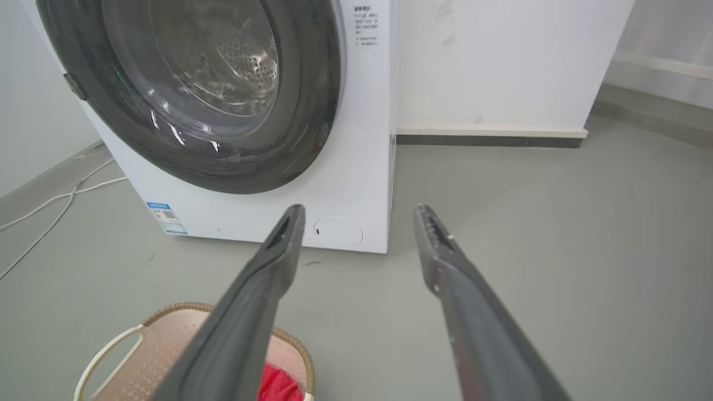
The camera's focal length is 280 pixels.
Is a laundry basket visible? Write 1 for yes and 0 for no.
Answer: 1
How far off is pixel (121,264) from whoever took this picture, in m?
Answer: 0.731 m
